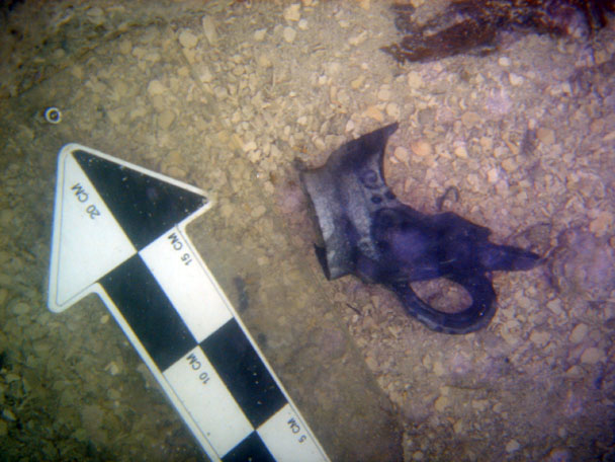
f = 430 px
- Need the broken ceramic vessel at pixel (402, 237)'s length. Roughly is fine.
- 11 centimeters
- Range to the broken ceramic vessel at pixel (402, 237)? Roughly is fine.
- 20 centimeters
